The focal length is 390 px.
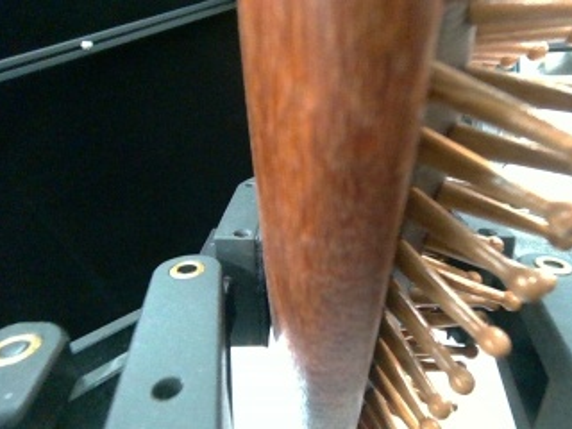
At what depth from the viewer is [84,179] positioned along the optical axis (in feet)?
3.61

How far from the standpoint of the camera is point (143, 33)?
1.03m

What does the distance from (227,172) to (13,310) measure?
27.77 inches

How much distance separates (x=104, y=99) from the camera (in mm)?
1055

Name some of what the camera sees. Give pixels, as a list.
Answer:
- wooden brush [333,179]

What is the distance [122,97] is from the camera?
1074 millimetres

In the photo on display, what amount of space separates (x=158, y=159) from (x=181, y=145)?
0.262 ft

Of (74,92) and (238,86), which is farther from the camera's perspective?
(238,86)

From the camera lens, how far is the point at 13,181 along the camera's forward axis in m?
1.02

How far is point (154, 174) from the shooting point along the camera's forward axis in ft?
3.89

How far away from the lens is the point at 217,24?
1.15m

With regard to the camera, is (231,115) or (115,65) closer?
(115,65)

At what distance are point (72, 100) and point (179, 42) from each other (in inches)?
12.61

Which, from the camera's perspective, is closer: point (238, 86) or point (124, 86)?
point (124, 86)

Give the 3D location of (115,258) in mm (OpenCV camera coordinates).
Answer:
(-510, 132, 1216)

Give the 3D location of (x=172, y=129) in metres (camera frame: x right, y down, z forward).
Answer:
(-0.329, -0.249, 1.169)

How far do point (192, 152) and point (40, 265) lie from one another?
0.52m

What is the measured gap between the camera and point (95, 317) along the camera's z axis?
1251 millimetres
